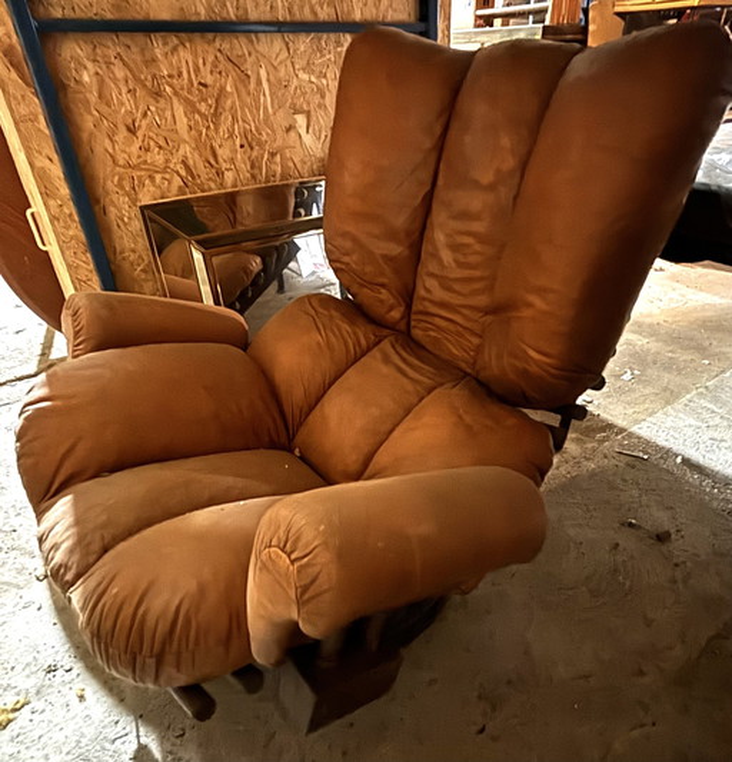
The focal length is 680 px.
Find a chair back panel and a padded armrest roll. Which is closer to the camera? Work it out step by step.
Chair back panel: pixel (481, 192), depth ≈ 113.1 cm
Padded armrest roll: pixel (382, 549), depth ≈ 81.7 cm
Depths: 81.7 < 113.1
Answer: padded armrest roll
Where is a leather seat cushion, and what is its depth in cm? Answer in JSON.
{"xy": [386, 401], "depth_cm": 124.4}
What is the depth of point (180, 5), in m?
1.62
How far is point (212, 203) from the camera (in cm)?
181.2
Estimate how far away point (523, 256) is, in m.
1.06
